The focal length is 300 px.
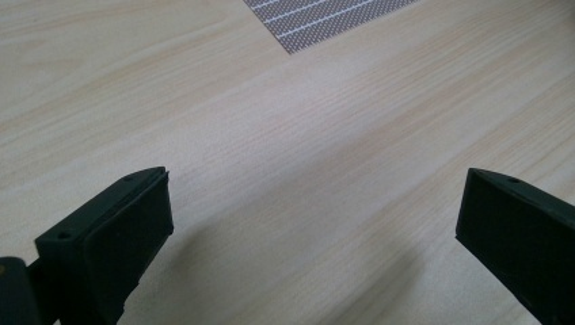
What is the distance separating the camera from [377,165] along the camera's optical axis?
125 millimetres

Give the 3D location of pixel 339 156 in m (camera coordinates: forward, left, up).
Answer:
(0.126, -0.022, 0.003)

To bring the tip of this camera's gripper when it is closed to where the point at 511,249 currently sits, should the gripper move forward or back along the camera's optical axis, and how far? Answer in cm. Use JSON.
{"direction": "back", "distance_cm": 4.1}

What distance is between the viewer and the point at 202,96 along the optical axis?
134 mm

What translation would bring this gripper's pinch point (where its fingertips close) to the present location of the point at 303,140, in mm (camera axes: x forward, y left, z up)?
(15, 3, 17)

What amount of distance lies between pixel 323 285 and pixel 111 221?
0.235ft

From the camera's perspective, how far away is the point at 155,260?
10.3cm

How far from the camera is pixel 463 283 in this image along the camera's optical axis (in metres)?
0.107

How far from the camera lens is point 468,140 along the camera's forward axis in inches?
5.29

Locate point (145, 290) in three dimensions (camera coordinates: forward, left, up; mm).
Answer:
(99, 48, -43)

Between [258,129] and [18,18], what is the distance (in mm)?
135

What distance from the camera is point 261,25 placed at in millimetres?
157

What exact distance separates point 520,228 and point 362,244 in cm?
5.1

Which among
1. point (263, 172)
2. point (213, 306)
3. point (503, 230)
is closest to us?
point (503, 230)

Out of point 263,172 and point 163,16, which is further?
point 163,16

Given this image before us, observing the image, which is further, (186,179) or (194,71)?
(194,71)

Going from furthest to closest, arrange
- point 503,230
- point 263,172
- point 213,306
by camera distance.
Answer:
point 263,172, point 213,306, point 503,230

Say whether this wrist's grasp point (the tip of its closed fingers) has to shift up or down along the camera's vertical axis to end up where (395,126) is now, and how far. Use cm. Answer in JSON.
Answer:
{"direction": "up", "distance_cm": 2.4}

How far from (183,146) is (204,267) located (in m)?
0.050

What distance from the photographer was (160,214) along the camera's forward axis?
81 mm

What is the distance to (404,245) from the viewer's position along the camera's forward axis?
112mm

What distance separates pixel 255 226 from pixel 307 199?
0.023 meters

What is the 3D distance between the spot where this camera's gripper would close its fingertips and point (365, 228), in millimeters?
27

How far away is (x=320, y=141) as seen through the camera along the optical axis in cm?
12.8

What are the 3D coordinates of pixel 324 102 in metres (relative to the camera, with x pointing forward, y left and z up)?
(0.138, -0.017, 0.028)

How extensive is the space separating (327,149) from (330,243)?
4.0cm

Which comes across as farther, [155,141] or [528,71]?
[528,71]
